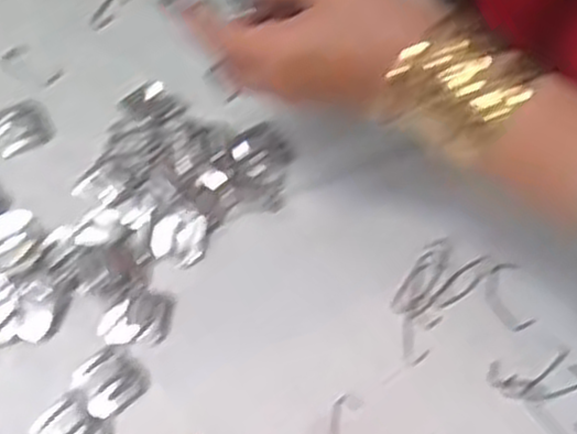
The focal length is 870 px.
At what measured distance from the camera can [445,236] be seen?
0.498 meters

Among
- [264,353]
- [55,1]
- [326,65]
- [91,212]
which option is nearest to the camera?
[326,65]

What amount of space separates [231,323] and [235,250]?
0.047 meters

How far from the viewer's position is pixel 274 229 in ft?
1.690

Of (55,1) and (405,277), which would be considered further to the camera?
(55,1)

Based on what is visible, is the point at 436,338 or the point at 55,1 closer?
the point at 436,338

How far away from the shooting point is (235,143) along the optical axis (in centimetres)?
55.8

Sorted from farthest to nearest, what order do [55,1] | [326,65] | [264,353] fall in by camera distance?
[55,1], [264,353], [326,65]

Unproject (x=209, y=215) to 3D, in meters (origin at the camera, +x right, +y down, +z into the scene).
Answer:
(-0.046, -0.001, 0.517)

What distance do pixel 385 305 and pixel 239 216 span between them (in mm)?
104

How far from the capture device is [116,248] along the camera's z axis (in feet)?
1.652

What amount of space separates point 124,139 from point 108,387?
167 mm

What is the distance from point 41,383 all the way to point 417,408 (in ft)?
0.661

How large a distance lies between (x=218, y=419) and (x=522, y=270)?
18.8 cm

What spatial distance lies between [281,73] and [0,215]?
0.642 ft

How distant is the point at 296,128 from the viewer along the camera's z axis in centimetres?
55.7

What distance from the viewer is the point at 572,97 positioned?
40.1cm

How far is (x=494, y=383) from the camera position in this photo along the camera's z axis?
1.475 ft

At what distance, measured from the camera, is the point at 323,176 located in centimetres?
52.8

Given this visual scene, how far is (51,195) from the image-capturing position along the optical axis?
532 mm

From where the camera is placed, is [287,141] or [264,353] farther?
[287,141]

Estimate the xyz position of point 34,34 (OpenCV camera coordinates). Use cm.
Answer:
(-17.7, -12.6, 62.4)

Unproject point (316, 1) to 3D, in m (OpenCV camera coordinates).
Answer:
(0.014, -0.104, 0.433)
